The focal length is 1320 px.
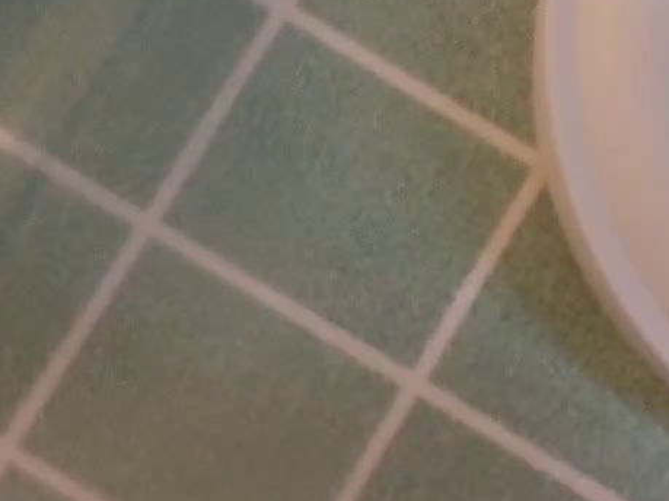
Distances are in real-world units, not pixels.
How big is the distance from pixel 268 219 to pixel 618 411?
0.061 meters

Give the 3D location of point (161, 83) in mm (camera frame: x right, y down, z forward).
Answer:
(-26, -26, 206)

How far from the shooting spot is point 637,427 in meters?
0.199

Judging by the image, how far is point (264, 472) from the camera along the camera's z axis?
20.4cm

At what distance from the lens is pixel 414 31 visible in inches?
7.99

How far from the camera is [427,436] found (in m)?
0.202

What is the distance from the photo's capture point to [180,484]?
0.205m

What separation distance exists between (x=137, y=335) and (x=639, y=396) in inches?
3.01

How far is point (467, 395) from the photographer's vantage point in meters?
0.201

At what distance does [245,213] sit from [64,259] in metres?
0.028

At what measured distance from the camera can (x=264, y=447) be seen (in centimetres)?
20.4

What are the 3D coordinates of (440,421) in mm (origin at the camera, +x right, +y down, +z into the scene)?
(16, 26, 202)

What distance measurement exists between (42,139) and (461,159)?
0.208 ft

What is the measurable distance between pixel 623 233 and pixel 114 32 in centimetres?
8.5

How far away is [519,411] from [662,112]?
5.4 centimetres

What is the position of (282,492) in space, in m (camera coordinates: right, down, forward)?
(-0.008, 0.036, 0.204)

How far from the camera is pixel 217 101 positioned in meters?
0.205

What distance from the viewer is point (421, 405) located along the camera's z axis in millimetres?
202
